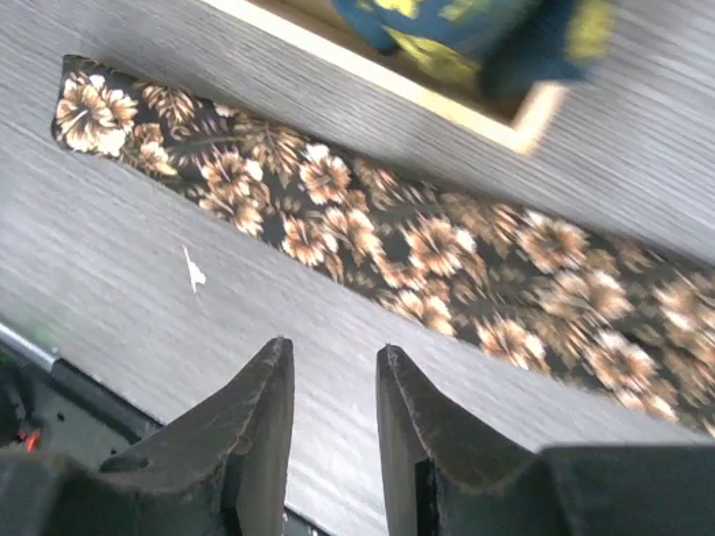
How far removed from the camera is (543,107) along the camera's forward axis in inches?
7.02

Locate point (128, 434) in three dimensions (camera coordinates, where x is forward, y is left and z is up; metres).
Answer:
(0.337, 0.133, -0.097)

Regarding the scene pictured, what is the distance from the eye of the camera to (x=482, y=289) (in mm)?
244

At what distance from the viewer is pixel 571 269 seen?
229mm

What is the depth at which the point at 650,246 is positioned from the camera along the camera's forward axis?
22.7 cm

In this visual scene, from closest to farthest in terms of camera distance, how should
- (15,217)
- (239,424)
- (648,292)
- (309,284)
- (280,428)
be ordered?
(239,424) → (280,428) → (648,292) → (309,284) → (15,217)

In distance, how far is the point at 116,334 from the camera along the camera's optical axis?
324 millimetres

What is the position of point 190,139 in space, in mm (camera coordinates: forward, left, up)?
(248, 70, 54)

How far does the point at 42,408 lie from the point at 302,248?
0.206m

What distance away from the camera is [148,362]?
1.061 ft

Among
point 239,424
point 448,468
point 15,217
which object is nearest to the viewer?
point 448,468

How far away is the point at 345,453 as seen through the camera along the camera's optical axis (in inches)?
11.91

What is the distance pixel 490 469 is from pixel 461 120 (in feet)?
0.444

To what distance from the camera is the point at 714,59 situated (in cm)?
20.2

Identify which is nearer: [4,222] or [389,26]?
[389,26]

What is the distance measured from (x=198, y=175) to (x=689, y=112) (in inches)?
7.60

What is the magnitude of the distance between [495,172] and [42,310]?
0.264 metres

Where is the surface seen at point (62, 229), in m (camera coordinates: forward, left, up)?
(0.311, 0.158, 0.020)

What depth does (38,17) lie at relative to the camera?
274mm

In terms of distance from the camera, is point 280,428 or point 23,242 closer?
point 280,428

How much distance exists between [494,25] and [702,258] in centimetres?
12.7

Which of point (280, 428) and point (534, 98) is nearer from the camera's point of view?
point (280, 428)

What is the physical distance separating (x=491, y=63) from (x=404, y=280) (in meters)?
0.103
